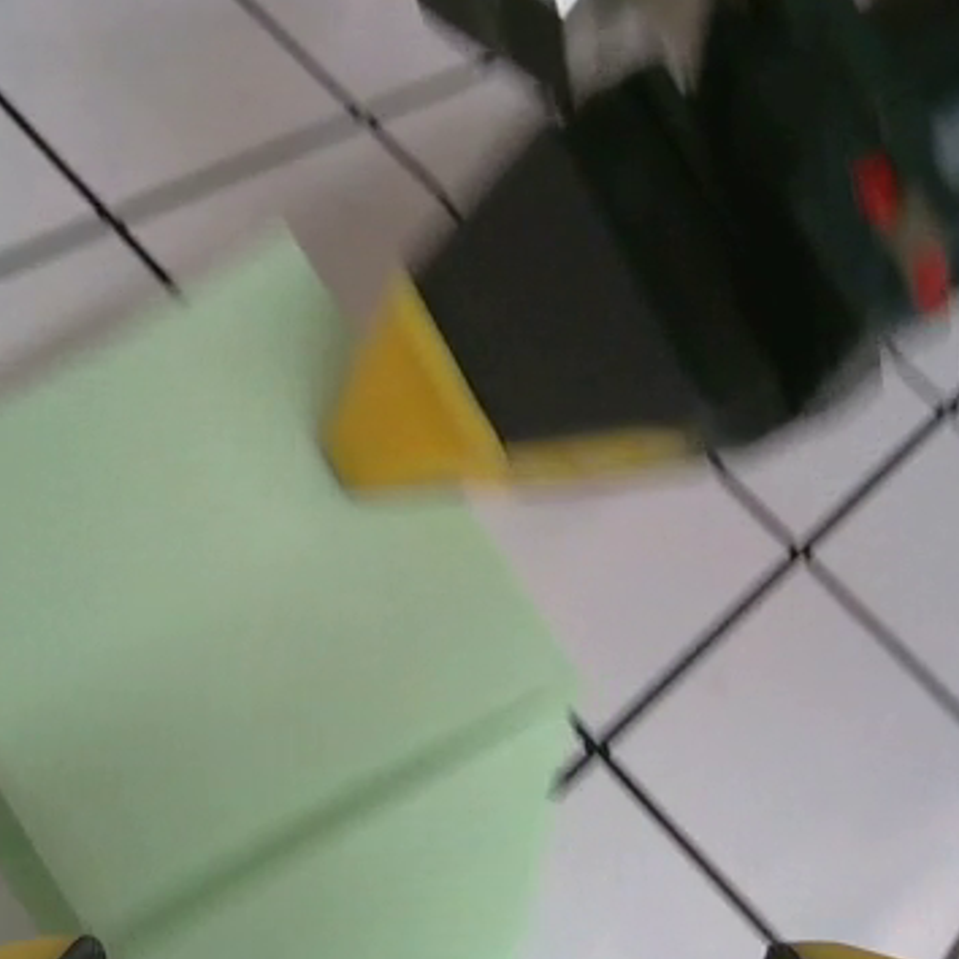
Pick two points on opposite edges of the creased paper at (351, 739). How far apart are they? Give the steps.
Actual span ≈ 9.9 cm
Endpoints: (66, 903), (543, 629)
Apparent span = √((543 - 66)² + (903 - 629)²) = 550 px
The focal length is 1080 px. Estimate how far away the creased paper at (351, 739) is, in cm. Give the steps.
Depth = focal length × actual span / apparent span = 1080 × 9.9 / 550 = 19.4 cm
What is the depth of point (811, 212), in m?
0.146
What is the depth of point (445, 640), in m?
0.202
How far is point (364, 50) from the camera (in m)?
0.370
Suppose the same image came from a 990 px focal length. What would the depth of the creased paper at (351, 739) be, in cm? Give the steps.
Depth = focal length × actual span / apparent span = 990 × 9.9 / 550 = 17.8 cm
